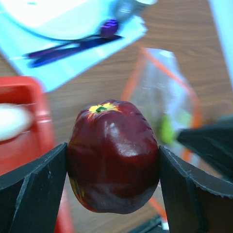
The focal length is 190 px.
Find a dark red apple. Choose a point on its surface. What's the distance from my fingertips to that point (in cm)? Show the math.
Where the fingertips would meet: pixel (113, 149), depth ≈ 14.8 cm
Dark red apple: pixel (112, 154), depth ≈ 11.3 cm
Ahead = object depth - fingertip depth = 11.3 - 14.8 = -3.5 cm
Right of the fingertips ≈ 0.2 cm
Down from the fingertips ≈ -0.2 cm
Total distance = √(ahead² + right² + down²) = √((-3.5)² + 0.2² + (-0.2)²) = 3.5 cm
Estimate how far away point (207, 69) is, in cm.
57.7
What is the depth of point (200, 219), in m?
0.07
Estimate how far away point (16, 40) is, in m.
0.32
